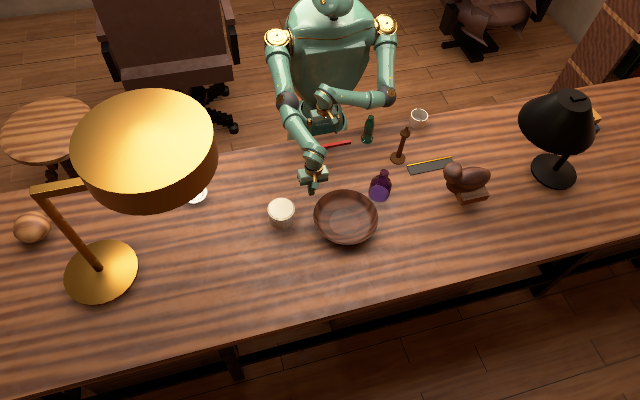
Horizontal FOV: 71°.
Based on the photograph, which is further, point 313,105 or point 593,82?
point 593,82

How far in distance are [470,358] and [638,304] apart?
3.516 feet

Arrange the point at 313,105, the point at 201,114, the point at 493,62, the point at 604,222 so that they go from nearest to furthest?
the point at 201,114 < the point at 604,222 < the point at 313,105 < the point at 493,62

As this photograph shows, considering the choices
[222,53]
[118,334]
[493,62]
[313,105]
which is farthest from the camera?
[493,62]

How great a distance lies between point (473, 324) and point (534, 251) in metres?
0.79

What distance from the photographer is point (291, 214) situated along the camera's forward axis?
176.1 cm

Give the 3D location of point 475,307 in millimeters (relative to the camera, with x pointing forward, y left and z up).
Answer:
(2507, -862, -596)

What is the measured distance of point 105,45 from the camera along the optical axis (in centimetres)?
241.7

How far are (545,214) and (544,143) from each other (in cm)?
42.0

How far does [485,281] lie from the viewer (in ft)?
8.52

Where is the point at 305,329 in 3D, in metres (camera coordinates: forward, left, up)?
(2.392, 0.077, -0.685)

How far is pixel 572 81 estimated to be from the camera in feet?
9.92

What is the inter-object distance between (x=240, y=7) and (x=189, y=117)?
309.0 centimetres

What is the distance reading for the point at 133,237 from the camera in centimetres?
176.1

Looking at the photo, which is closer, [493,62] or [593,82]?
[593,82]

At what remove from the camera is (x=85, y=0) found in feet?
12.29

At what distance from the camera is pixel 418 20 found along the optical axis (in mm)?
3940

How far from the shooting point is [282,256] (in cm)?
174.8

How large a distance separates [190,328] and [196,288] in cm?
14.8

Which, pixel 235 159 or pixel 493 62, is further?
pixel 493 62

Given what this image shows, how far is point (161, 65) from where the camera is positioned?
8.294 feet

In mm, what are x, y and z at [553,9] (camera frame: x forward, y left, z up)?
(4033, -2082, 1698)

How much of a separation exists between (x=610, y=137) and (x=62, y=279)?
97.50 inches
